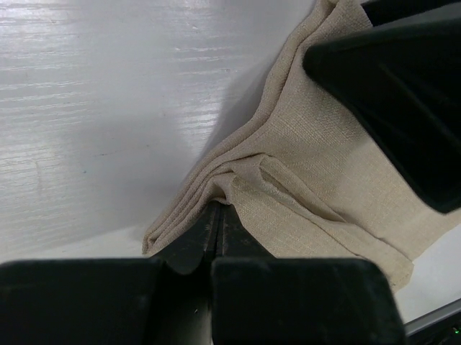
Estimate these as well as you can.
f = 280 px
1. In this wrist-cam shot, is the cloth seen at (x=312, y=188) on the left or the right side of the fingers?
Relative to my fingers, the cloth seen at (x=312, y=188) is on my right.
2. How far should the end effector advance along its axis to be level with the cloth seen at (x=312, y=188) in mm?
The fingertips would come level with the cloth seen at (x=312, y=188) after a forward move of 23 mm.
